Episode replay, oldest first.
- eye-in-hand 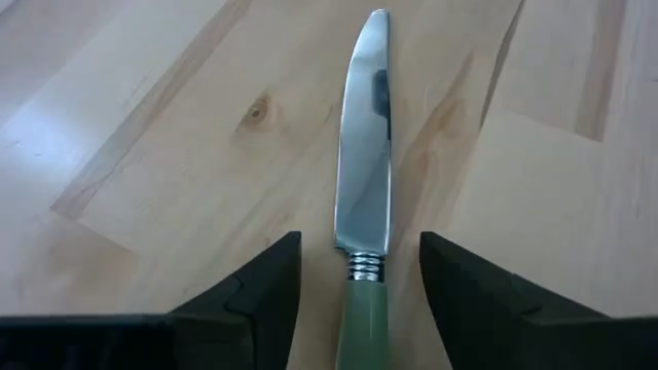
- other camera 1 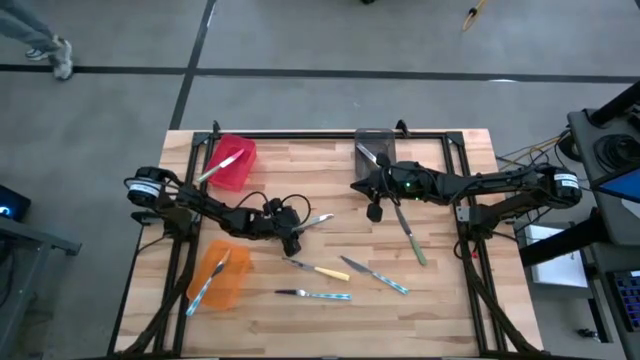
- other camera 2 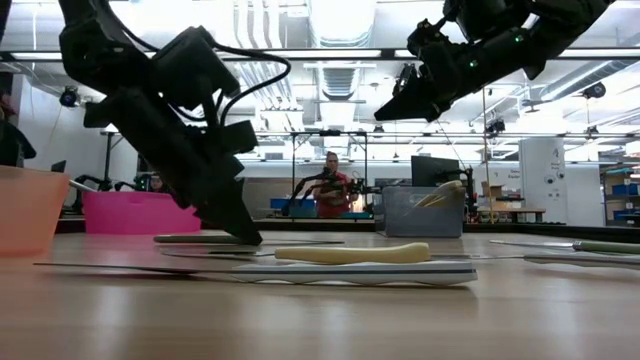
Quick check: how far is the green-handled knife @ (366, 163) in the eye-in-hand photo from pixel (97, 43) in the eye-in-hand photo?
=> 13.6 cm
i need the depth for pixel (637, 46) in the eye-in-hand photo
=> 14.4 cm
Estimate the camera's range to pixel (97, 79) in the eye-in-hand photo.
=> 14.2 cm
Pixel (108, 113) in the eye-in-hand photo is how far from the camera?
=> 13.5 cm
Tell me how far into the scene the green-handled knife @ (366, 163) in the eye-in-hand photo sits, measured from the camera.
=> 11.8 cm
